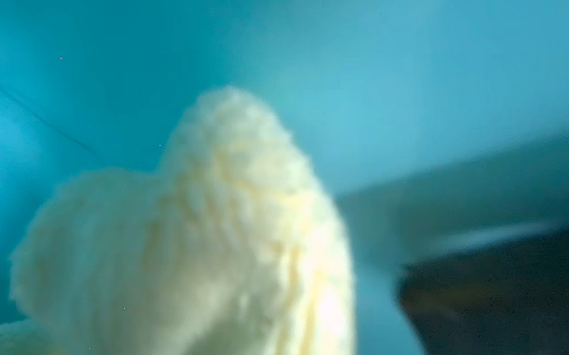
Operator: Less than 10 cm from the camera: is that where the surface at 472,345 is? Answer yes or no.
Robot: Yes.
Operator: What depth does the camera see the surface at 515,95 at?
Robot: Around 5.1 cm.
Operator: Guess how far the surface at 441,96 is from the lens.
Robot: Around 5.3 cm.
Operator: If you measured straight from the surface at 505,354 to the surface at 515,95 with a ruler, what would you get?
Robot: Around 3.8 cm.
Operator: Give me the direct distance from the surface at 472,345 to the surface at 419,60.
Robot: Around 4.4 cm.
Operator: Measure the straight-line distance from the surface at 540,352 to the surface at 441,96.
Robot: Around 3.9 cm.
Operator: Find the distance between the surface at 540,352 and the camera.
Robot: Around 6.0 cm.
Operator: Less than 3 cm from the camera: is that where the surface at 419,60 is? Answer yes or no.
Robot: No.
